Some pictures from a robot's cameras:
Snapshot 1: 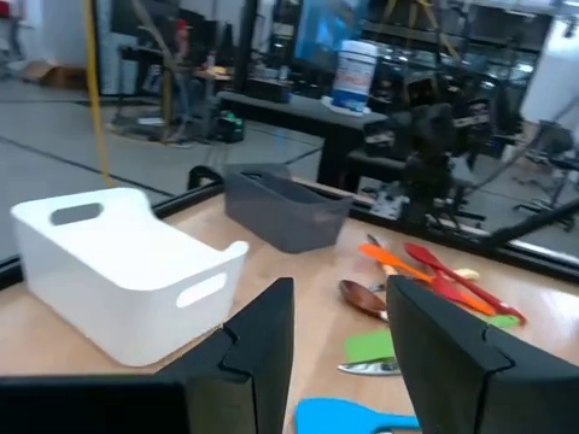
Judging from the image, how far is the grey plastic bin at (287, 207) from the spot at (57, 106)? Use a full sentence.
The vector from the grey plastic bin at (287, 207) to the spot at (57, 106) has a length of 5.53 metres.
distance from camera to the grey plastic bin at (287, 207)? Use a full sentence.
The distance from the camera to the grey plastic bin at (287, 207) is 0.54 metres.
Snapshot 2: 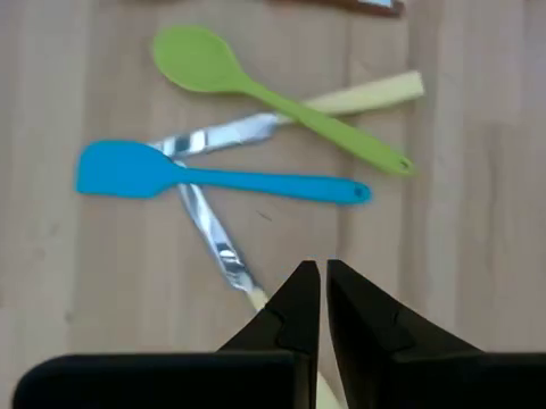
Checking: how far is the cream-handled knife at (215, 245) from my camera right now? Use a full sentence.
Relative to the camera, the cream-handled knife at (215, 245) sits at a depth of 0.26 metres.
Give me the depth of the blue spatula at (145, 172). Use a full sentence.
The blue spatula at (145, 172) sits 0.26 metres from the camera.
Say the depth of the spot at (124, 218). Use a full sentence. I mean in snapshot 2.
The scene depth at the spot at (124, 218) is 0.26 metres.
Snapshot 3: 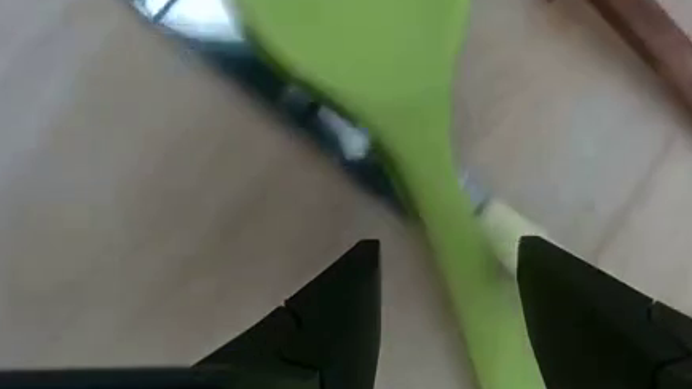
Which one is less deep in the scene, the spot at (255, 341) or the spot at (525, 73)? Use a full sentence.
Of the spot at (255, 341) and the spot at (525, 73), the camera is closer to the spot at (255, 341).
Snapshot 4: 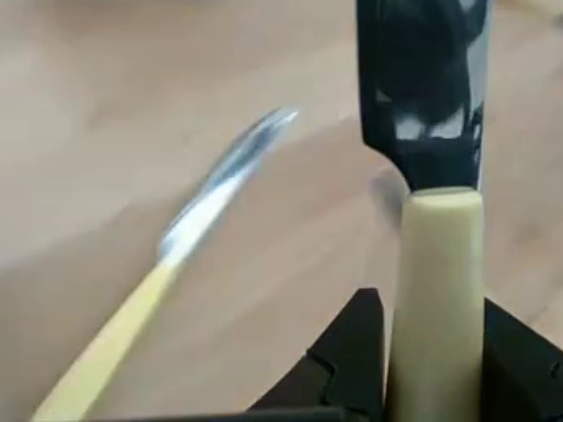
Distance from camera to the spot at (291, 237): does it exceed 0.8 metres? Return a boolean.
False
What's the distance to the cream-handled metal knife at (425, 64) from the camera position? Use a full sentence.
The z-distance from the camera to the cream-handled metal knife at (425, 64) is 0.07 metres.
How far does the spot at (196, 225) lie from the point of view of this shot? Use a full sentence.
The spot at (196, 225) has a depth from the camera of 0.29 metres.
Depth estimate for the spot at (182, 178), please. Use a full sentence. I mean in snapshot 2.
The camera sees the spot at (182, 178) at a depth of 0.26 metres.
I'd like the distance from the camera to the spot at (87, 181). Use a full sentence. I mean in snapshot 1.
Measured from the camera, the spot at (87, 181) is 2.94 metres away.
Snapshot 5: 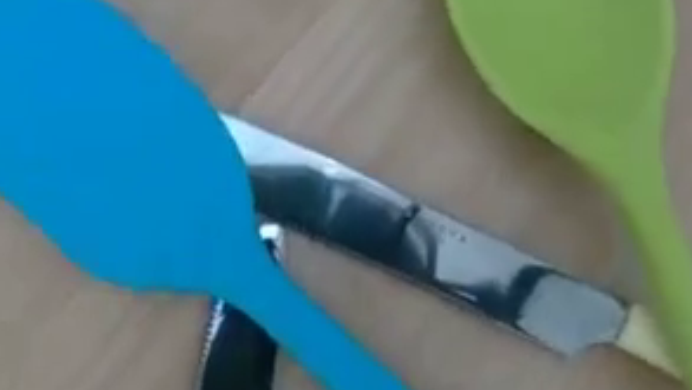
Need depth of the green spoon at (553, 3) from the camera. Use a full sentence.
The estimated depth of the green spoon at (553, 3) from the camera is 0.15 metres.
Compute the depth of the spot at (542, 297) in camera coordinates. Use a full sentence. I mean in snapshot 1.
The estimated depth of the spot at (542, 297) from the camera is 0.60 metres.
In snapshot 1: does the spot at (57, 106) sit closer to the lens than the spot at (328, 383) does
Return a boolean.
False
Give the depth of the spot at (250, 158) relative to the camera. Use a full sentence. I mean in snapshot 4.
The spot at (250, 158) has a depth from the camera of 0.31 metres.
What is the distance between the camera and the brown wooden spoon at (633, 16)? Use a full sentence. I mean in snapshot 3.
The distance between the lens and the brown wooden spoon at (633, 16) is 0.11 metres.
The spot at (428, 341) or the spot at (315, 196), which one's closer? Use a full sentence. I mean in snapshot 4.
Of the spot at (315, 196) and the spot at (428, 341), the one in front from the camera's view is the spot at (428, 341).
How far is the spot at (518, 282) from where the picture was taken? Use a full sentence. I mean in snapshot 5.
The photo places the spot at (518, 282) at a depth of 0.16 metres.
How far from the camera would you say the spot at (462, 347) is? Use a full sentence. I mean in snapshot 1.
The camera sees the spot at (462, 347) at a depth of 0.06 metres.
